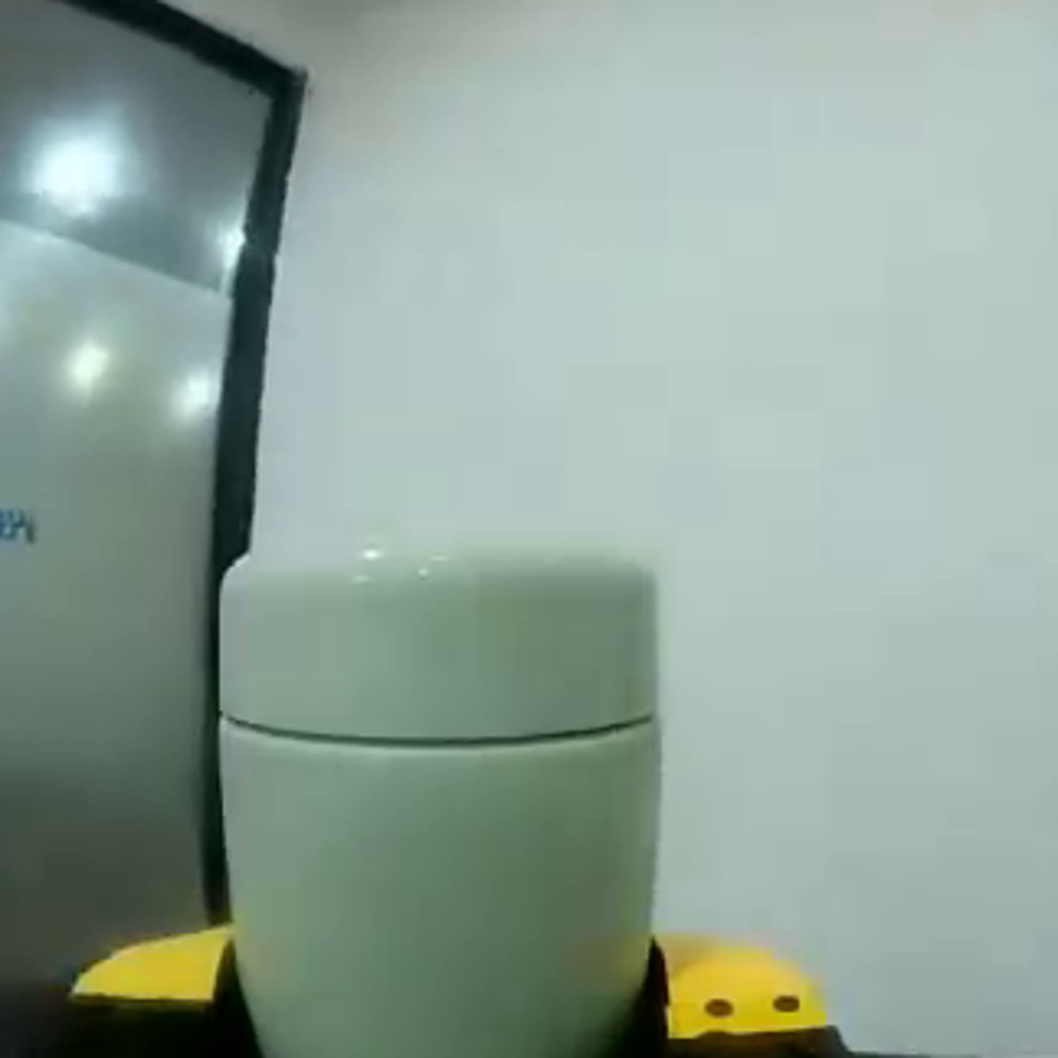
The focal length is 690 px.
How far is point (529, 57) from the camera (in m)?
0.76
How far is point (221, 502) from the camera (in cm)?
103.3
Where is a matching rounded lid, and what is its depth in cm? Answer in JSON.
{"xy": [404, 650], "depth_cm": 6.6}
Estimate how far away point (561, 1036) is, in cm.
7.2
